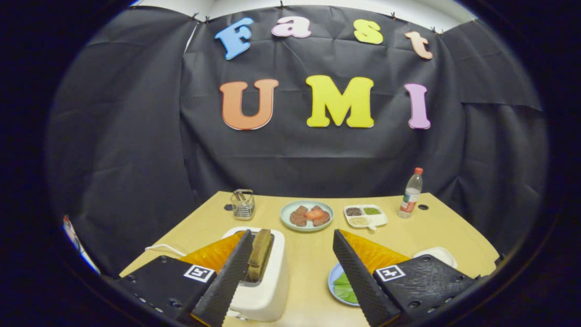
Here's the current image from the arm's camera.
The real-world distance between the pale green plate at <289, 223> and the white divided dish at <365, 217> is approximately 29.2 cm.
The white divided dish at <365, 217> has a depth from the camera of 58.7 cm.
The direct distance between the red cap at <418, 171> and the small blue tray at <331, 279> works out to 51.4 cm.
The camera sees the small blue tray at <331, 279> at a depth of 30.2 cm.
